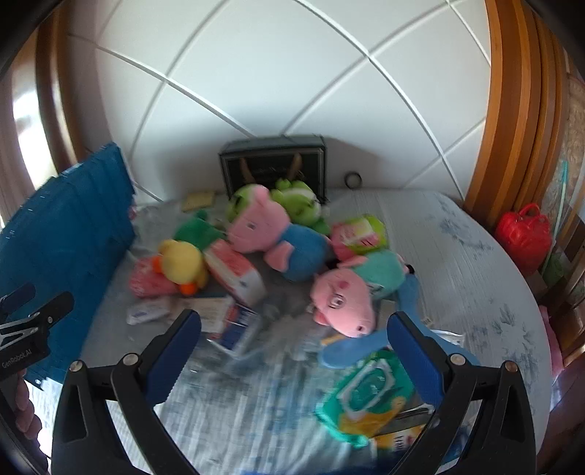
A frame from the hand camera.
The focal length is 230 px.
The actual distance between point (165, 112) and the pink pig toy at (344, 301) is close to 73.2 cm.
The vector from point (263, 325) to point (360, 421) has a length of 22.8 cm.
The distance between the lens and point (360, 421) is 22.1 cm.
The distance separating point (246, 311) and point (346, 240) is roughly 22.3 cm.
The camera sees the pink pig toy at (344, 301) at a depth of 32.2 cm.
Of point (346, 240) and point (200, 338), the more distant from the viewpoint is point (346, 240).
